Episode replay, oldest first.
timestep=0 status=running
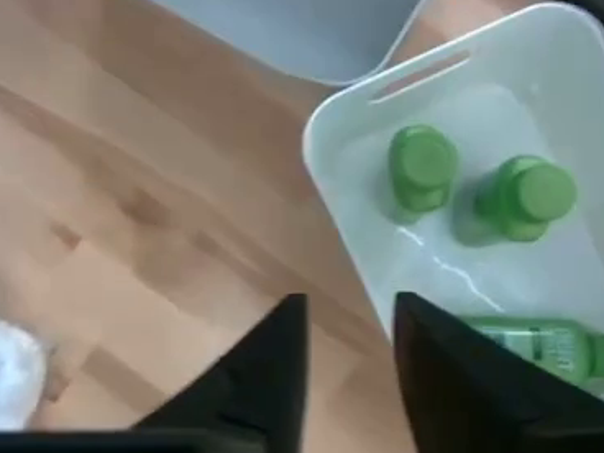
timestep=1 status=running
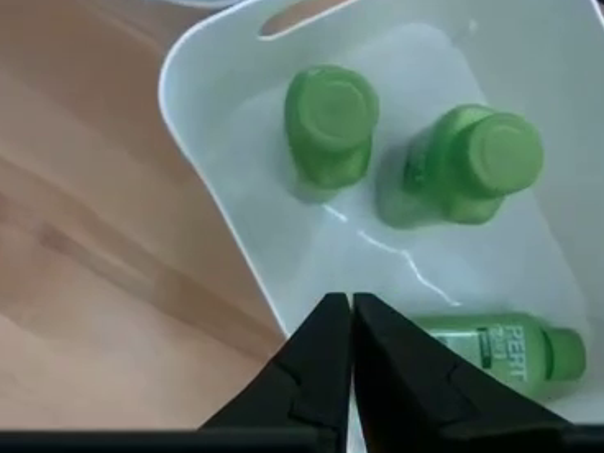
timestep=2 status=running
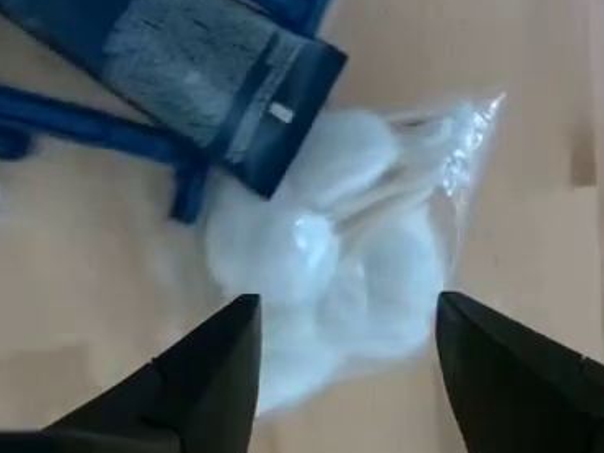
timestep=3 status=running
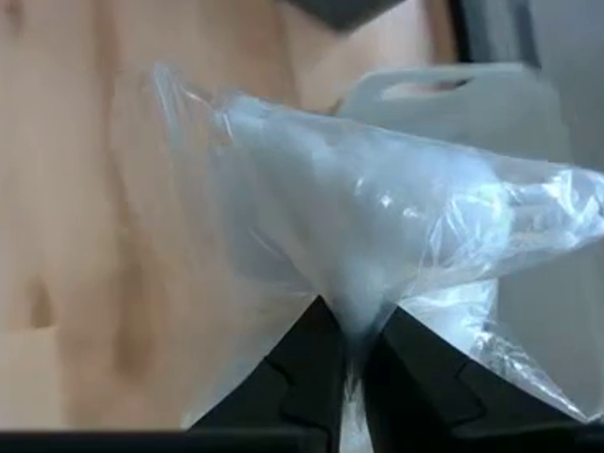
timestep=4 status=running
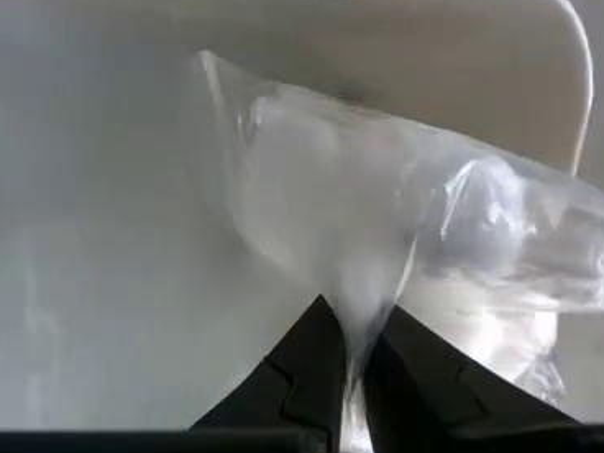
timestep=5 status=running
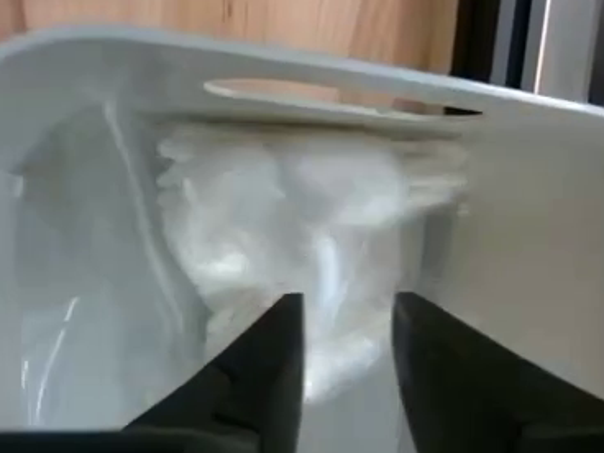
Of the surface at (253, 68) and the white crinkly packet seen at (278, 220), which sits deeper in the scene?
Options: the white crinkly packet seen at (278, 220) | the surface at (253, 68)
the white crinkly packet seen at (278, 220)

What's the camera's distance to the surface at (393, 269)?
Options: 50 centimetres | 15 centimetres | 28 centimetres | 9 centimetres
15 centimetres

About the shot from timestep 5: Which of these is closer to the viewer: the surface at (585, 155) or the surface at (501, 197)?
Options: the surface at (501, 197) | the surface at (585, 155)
the surface at (585, 155)

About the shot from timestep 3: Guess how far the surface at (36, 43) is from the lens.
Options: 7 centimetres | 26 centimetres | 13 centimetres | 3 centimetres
26 centimetres

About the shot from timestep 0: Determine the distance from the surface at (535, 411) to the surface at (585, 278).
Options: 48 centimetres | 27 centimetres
27 centimetres

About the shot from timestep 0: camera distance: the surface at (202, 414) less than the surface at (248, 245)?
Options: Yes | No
Yes

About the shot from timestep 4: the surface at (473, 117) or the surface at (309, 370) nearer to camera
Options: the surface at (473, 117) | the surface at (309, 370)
the surface at (309, 370)

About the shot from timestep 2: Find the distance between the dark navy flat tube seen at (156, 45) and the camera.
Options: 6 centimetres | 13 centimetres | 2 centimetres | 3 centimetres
13 centimetres

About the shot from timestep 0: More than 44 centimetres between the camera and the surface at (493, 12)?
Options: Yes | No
No

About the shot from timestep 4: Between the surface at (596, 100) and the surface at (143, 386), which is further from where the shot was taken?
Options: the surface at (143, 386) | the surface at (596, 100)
the surface at (596, 100)

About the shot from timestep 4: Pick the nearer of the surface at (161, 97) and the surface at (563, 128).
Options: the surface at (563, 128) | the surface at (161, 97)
the surface at (563, 128)

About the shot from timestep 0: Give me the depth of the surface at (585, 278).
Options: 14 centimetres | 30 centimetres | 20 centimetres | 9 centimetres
30 centimetres

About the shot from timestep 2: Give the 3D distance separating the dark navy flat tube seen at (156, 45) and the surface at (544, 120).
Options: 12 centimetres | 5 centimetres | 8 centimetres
12 centimetres

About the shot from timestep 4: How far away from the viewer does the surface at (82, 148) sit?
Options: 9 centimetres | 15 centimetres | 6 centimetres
15 centimetres

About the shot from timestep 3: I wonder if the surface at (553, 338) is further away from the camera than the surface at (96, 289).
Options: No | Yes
Yes

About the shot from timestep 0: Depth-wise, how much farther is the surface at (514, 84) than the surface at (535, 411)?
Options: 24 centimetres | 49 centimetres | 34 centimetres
24 centimetres

